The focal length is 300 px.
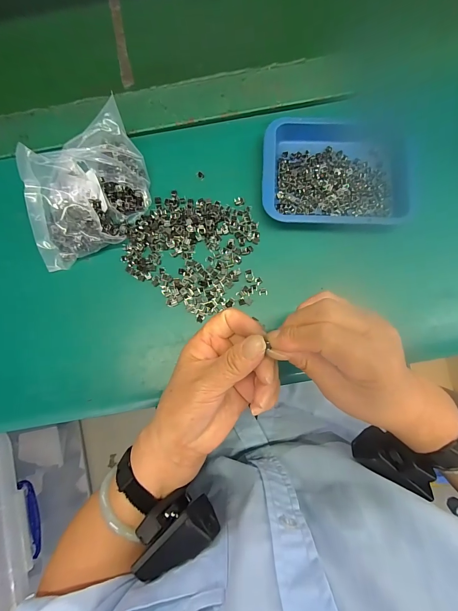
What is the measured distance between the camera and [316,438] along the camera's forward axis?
33.0 cm

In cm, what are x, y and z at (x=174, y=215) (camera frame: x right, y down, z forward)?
(-5.9, -9.8, 32.9)

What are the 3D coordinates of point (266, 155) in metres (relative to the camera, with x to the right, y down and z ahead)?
(0.039, -0.158, 0.318)

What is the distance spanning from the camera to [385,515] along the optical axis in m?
0.22

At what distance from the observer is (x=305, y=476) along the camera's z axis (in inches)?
11.07

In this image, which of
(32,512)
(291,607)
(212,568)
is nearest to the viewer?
(291,607)

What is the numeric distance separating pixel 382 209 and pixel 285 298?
5.57 inches

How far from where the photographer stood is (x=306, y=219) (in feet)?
1.01

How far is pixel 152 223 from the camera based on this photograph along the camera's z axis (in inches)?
12.86

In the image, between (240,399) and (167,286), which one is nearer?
(240,399)

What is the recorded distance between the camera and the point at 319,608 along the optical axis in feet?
0.54

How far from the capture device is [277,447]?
333 millimetres

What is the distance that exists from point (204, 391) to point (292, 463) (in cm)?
15.4

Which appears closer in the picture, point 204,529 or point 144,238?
point 204,529

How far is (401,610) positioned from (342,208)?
0.32 metres

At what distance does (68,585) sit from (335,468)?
248 mm

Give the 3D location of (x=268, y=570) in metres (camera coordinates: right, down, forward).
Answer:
(0.024, 0.161, 0.183)

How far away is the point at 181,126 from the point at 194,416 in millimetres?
317

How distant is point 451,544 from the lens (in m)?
0.19

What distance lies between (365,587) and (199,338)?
0.609 feet

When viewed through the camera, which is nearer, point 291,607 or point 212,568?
point 291,607

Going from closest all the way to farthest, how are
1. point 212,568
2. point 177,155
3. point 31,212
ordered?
1. point 212,568
2. point 31,212
3. point 177,155

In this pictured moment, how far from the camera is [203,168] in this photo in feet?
1.13
